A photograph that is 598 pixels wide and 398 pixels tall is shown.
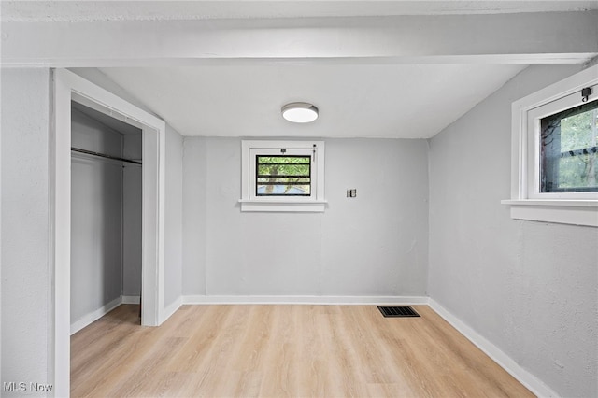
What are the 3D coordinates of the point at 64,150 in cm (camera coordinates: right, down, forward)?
(-131, -27, 149)

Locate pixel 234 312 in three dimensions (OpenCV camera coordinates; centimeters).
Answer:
(-69, 121, 285)

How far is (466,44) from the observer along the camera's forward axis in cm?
126

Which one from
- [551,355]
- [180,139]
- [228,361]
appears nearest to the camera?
[551,355]

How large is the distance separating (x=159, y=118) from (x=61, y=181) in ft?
4.20

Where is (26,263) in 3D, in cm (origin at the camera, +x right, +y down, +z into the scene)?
(-145, 35, 142)

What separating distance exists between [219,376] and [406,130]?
2806mm

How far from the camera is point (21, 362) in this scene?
140cm

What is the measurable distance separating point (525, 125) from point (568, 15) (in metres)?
0.70

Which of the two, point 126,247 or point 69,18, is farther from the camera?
point 126,247

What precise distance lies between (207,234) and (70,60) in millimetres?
2076

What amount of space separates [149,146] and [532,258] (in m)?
3.14

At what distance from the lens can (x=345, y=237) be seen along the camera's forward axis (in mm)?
3121

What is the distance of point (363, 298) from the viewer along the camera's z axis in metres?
3.10

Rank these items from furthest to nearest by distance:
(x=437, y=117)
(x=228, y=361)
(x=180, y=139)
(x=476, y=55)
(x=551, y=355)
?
1. (x=180, y=139)
2. (x=437, y=117)
3. (x=228, y=361)
4. (x=551, y=355)
5. (x=476, y=55)

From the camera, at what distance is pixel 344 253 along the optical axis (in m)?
3.12

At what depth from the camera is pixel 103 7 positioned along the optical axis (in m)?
1.24

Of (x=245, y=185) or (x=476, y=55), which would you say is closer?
(x=476, y=55)

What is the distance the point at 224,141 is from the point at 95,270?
6.14ft

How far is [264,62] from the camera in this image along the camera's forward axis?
1.32 metres

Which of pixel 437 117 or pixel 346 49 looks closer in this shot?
pixel 346 49

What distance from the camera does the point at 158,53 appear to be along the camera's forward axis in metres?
1.31

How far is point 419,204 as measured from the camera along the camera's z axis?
3.12m
